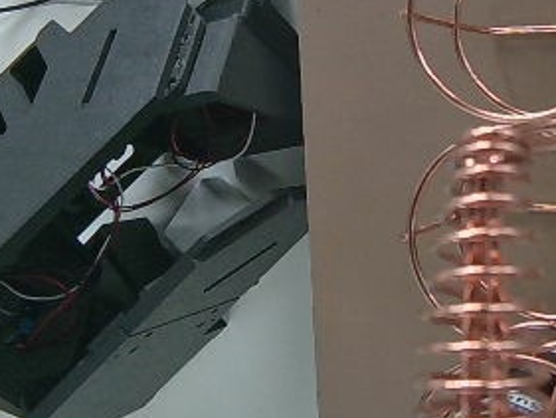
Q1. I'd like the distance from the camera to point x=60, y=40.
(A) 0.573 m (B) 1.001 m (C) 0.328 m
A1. (A)

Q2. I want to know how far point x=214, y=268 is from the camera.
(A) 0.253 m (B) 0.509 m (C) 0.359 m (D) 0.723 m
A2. (B)

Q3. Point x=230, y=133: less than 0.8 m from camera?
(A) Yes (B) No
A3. (A)

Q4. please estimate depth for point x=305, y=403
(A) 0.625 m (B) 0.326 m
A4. (A)

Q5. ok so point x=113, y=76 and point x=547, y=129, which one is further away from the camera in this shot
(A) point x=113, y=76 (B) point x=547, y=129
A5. (A)

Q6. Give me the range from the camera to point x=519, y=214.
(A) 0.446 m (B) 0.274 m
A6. (A)

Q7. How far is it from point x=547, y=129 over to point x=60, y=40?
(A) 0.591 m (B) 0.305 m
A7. (B)

